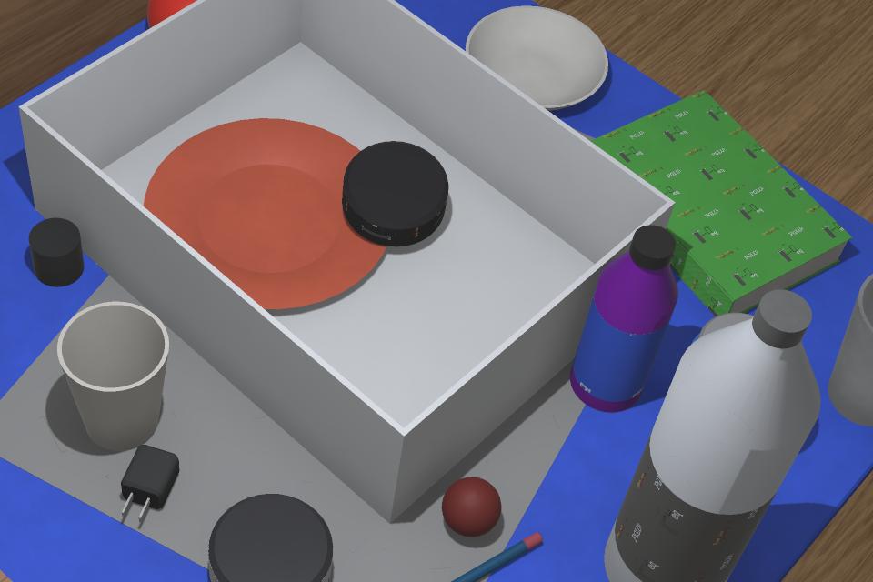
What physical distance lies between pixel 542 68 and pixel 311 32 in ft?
0.697

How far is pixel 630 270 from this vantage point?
107.5 centimetres

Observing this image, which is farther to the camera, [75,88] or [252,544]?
[75,88]

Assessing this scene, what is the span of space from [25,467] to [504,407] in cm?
35.2

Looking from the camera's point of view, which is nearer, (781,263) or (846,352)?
(846,352)

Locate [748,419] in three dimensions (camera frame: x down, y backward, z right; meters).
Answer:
(0.075, -0.890, 0.181)

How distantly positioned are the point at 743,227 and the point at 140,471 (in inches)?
20.90

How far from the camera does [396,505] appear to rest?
3.578ft

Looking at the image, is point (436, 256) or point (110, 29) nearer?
point (436, 256)

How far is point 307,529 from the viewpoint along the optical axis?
41.58 inches

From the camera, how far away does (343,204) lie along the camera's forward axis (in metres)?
1.241

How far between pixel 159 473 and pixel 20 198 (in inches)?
11.91

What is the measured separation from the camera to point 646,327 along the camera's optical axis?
1095mm

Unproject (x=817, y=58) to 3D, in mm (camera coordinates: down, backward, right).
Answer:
(-425, -2800, 698)

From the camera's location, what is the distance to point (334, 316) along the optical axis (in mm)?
1208

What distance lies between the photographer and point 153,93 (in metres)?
1.263

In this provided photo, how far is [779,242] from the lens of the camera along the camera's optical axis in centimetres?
126.2
